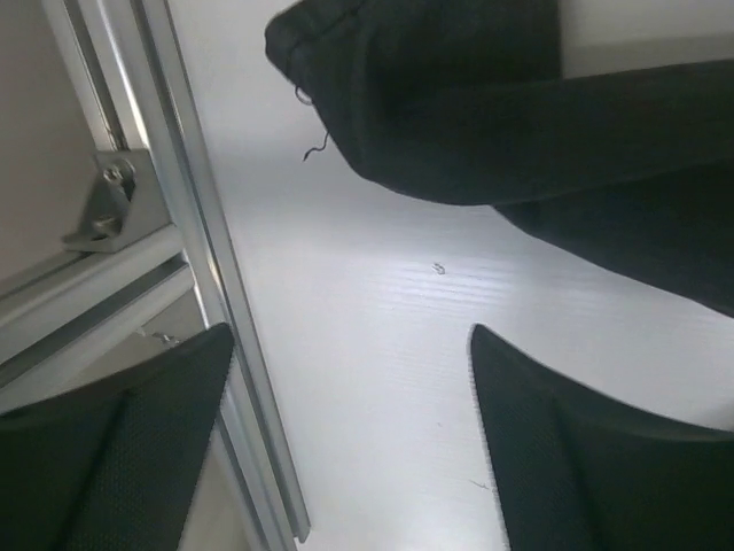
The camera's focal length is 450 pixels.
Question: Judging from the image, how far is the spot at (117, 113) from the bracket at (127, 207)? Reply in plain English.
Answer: Looks like 4.6 cm.

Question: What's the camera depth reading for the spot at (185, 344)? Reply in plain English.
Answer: 12.2 cm from the camera.

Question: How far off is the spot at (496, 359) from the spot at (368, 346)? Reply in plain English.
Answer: Straight line: 17.6 cm.

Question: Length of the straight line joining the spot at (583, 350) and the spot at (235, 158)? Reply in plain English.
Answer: My estimate is 22.1 cm.

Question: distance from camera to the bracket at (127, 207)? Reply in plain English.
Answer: Close to 22.1 cm.

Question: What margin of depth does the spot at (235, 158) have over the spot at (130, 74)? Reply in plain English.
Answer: Looks like 4.3 cm.

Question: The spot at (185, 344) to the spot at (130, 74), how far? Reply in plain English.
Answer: 15.9 cm or so.

